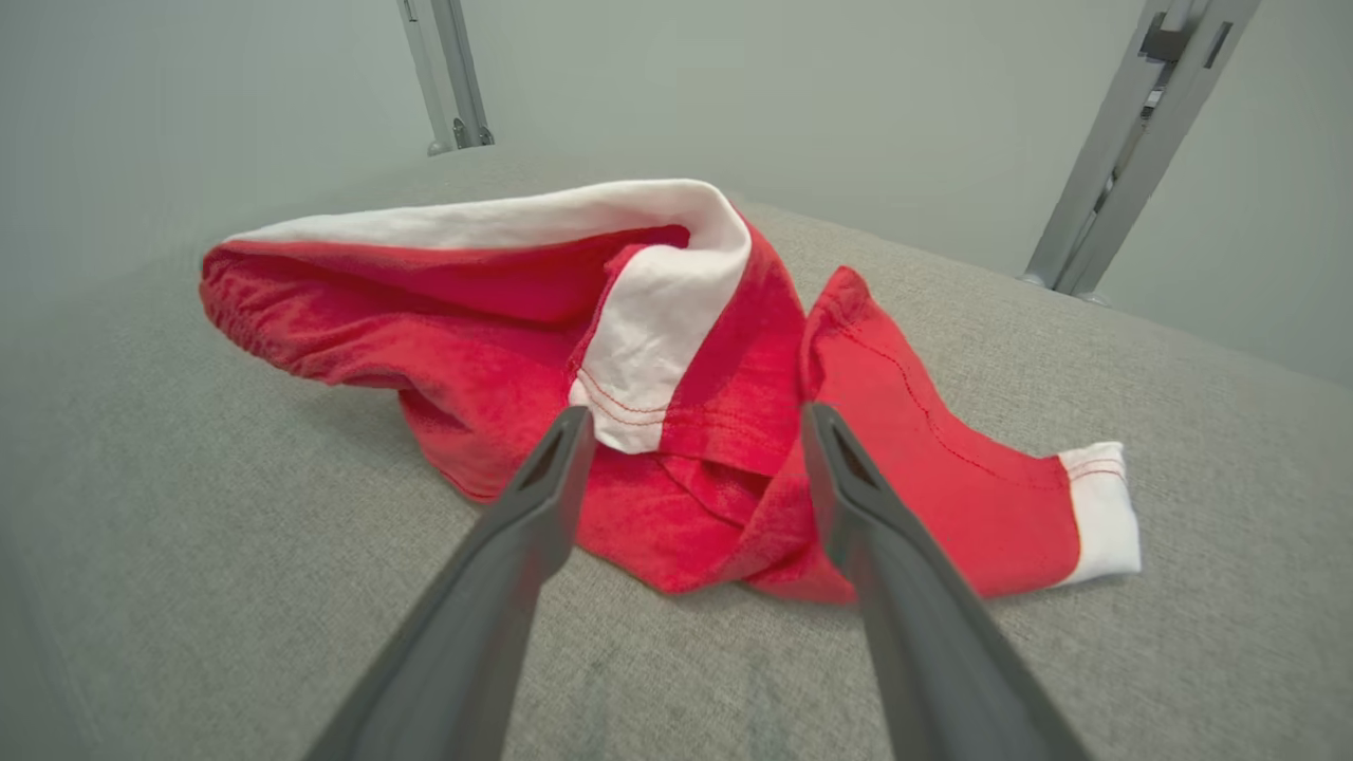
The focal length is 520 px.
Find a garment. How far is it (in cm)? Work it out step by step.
Pixel: (688, 392)
Opposite edges: (590, 552), (771, 246)
Apparent span = sqrt((771 - 590)**2 + (552 - 246)**2) = 356 px
True span ~ 12.5 cm
Depth = focal length * true span / apparent span = 520 * 12.5 / 356 = 18.3 cm
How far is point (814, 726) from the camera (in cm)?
14.9
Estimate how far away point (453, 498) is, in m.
0.211
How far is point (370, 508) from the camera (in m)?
0.211
